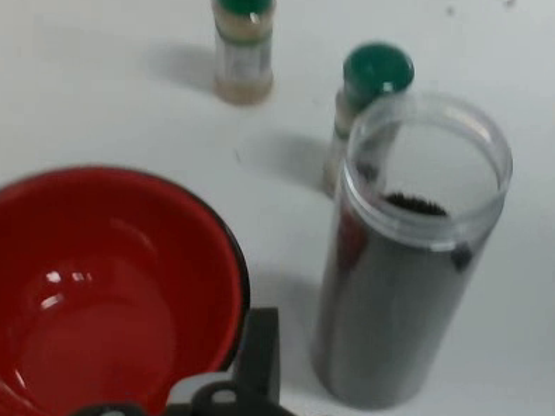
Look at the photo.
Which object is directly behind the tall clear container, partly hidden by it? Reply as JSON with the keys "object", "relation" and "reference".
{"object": "small bottle with a green cap", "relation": "behind", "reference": "tall clear container"}
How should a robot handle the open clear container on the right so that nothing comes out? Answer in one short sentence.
Grip it gently around its sides and keep it upright, since its top is open.
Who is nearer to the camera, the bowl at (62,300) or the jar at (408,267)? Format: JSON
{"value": "jar"}
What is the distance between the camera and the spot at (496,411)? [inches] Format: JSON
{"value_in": 17.4}
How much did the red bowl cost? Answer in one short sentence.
The photo can't tell us what the bowl cost.
